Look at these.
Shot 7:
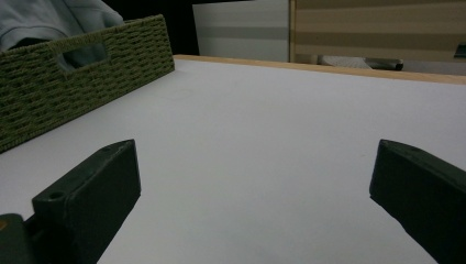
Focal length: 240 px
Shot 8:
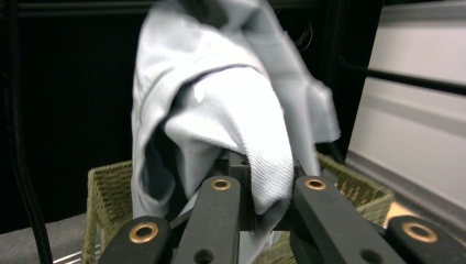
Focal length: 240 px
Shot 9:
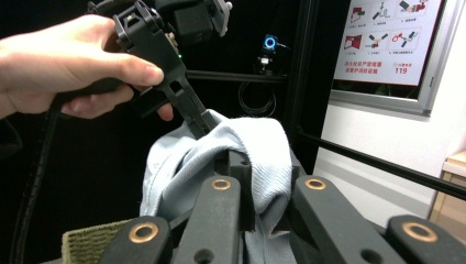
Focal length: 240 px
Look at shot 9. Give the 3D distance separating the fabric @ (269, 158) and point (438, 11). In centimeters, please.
I get 150.3 centimetres.

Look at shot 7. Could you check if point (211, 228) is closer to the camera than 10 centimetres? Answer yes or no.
No.

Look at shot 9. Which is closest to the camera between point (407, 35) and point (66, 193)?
Point (66, 193) is closer to the camera.

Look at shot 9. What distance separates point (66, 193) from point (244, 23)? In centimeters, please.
Best guess: 116.3 centimetres.

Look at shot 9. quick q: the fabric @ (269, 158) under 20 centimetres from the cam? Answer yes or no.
Yes.

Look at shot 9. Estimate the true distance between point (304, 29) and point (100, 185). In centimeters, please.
About 125.5 centimetres, straight-line.

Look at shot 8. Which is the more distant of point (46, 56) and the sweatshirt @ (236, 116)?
point (46, 56)

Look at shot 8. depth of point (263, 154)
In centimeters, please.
Roughly 8.9 centimetres.

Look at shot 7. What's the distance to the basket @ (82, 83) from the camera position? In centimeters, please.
Somewhere near 39.5 centimetres.

